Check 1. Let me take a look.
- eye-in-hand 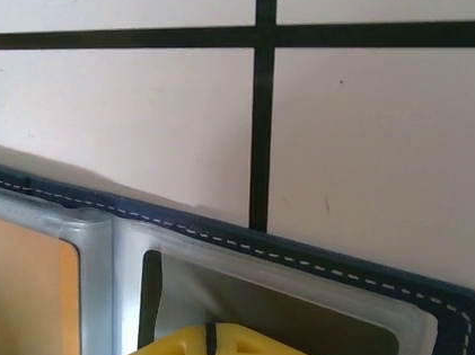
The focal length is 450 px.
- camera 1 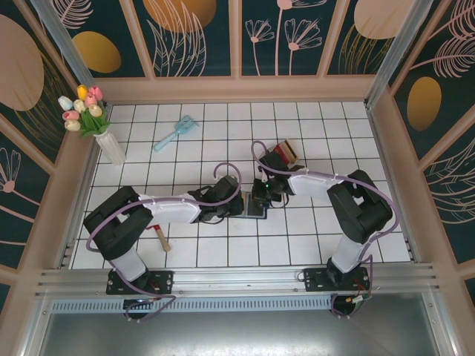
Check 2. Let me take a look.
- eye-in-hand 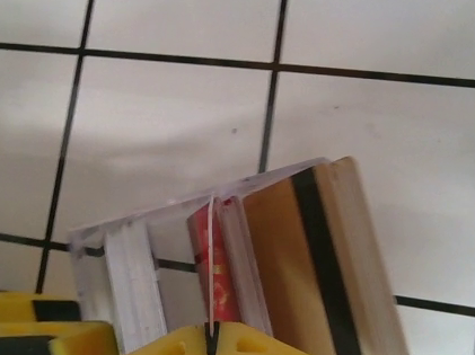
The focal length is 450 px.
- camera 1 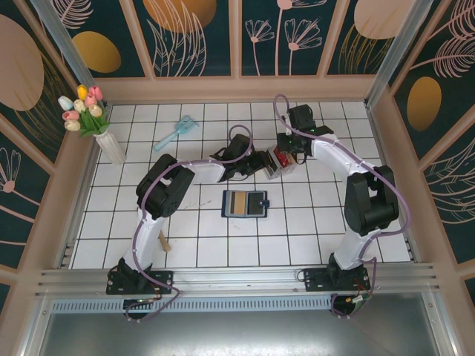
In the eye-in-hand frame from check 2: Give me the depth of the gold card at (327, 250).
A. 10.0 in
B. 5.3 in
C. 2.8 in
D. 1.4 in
B
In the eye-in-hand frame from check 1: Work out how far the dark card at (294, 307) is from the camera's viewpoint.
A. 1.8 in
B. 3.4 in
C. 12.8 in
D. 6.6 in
B
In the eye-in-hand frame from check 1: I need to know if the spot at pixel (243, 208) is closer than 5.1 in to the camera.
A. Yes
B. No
A
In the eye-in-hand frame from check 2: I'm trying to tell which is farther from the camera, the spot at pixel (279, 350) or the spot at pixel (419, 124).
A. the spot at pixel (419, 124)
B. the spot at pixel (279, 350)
A
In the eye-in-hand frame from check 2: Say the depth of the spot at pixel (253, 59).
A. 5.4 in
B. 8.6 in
B
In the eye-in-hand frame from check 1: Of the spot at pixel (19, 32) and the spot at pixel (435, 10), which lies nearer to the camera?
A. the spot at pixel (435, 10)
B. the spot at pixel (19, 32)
A
